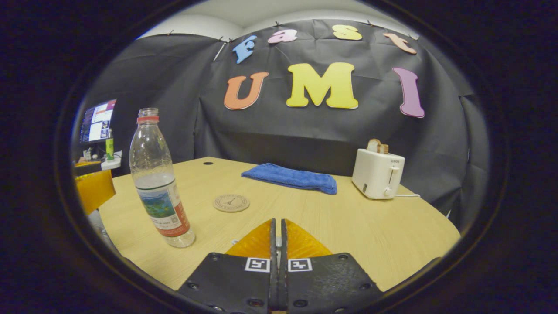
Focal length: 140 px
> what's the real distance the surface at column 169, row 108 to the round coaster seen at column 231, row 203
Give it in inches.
35.1 in
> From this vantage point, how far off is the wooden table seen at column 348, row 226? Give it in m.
0.235 m
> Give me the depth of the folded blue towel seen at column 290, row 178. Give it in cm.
49.8 cm
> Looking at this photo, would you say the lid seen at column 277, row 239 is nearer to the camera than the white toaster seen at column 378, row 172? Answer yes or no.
Yes
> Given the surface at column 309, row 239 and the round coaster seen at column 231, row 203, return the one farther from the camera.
The round coaster seen at column 231, row 203
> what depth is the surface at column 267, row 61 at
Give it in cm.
64.2 cm
